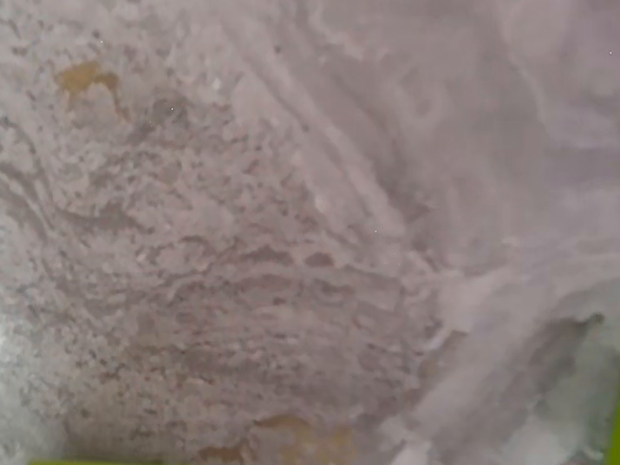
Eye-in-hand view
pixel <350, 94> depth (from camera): 0.096m
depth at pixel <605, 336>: 0.121m
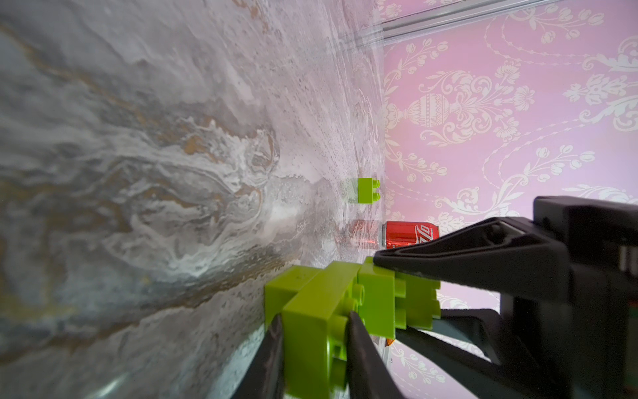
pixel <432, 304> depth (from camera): 0.126m
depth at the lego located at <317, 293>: 0.098m
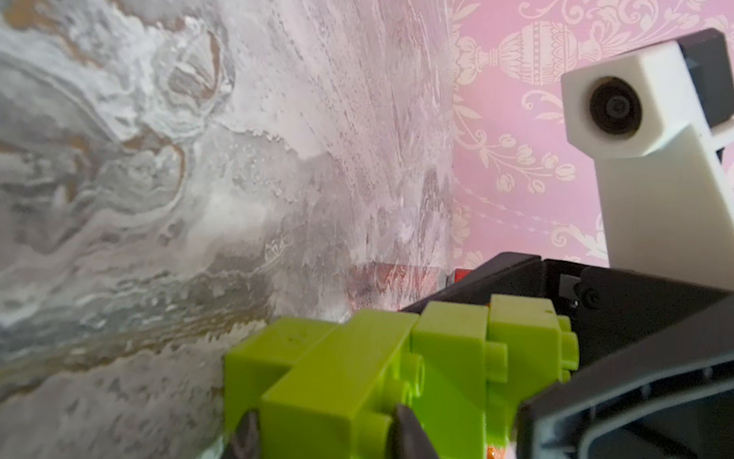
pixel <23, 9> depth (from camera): 0.057m
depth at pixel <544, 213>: 0.633m
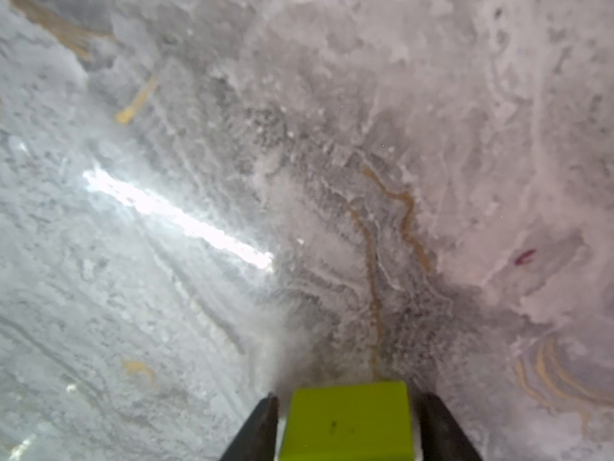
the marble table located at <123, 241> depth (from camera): 0.088m
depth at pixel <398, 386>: 0.091m
